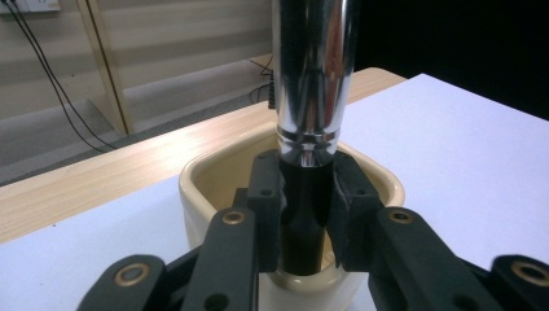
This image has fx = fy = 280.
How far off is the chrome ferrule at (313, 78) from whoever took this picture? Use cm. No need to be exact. 7 cm
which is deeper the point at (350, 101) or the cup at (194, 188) the point at (350, 101)
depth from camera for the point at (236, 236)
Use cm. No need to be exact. 6 cm
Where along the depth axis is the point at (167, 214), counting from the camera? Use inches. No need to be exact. 9 in
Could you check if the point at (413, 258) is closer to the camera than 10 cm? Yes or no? yes
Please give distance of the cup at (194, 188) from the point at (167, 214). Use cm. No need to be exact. 14 cm
